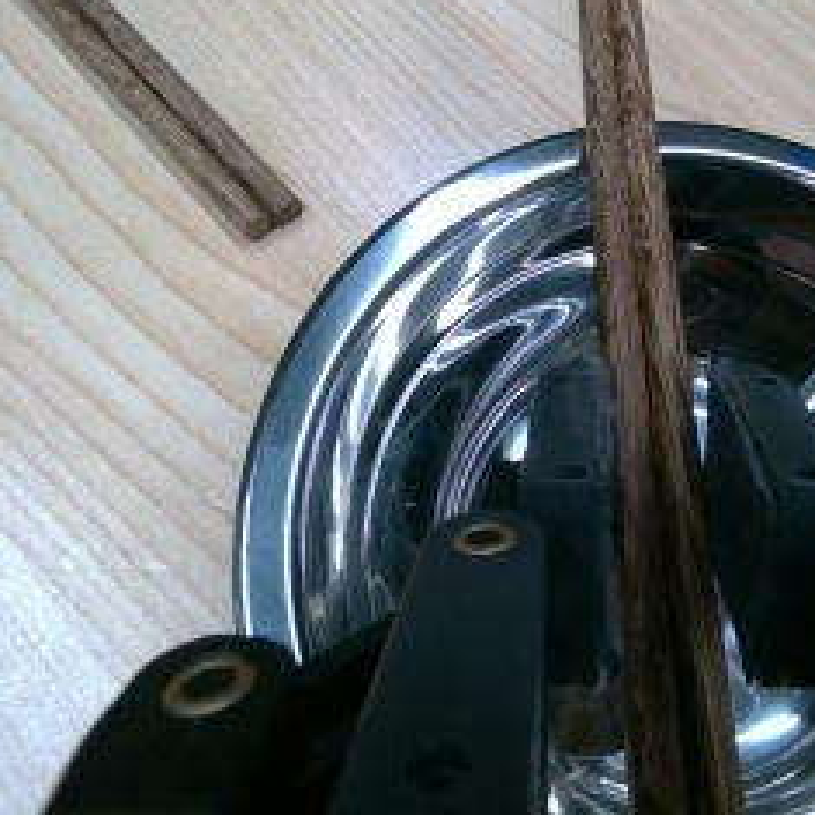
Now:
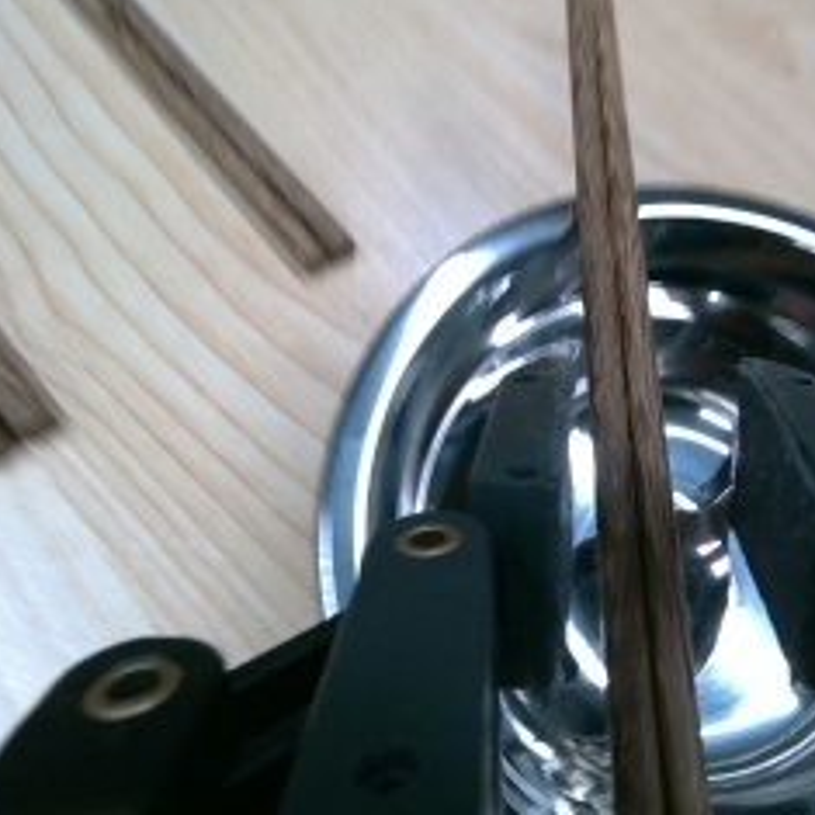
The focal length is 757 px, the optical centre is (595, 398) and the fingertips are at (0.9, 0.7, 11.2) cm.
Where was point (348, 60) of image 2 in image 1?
out of view
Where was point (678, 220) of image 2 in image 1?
[669, 162]
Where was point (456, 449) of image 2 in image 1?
[416, 424]
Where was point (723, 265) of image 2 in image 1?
[722, 213]
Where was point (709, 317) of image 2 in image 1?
[704, 272]
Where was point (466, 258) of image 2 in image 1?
[429, 211]
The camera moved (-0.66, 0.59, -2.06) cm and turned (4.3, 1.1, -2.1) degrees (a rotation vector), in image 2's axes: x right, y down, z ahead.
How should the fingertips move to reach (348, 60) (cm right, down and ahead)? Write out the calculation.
In image 1: out of view, so can't triangulate
Depth ≈ 21.9 cm
Right of the camera = (x - centre x) × depth / focal length = (348 - 595) × 21.9 / 757 = -7.1 cm
Down from the camera = (y - centre y) × depth / focal length = (60 - 398) × 21.9 / 757 = -9.8 cm
From the fingertips = (right, down, depth) - fingertips = (-7.1, -9.8, 21.9) - (0.9, 0.7, 11.2) = (-8.0, -10.5, 10.7) cm
Between the fingers? no
